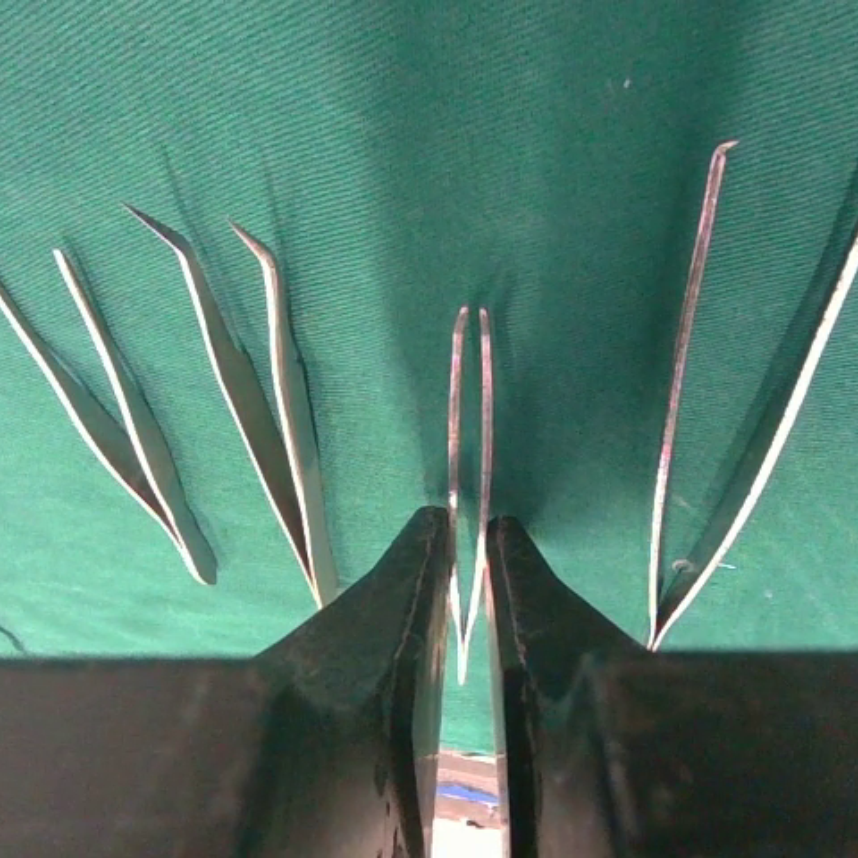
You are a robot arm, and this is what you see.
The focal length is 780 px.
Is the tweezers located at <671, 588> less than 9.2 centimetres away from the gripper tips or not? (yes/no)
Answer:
yes
